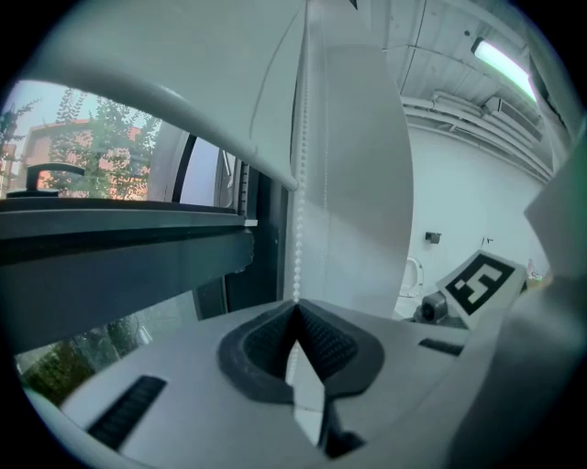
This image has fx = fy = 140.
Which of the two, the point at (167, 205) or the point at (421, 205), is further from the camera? point at (421, 205)
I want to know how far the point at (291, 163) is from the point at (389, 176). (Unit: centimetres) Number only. 18.3
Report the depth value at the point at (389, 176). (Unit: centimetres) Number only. 20.1
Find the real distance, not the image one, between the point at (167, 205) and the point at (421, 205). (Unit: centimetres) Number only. 216.2
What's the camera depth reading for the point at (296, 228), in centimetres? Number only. 26.4
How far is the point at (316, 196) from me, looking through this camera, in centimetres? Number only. 24.7
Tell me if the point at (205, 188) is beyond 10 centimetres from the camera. Yep
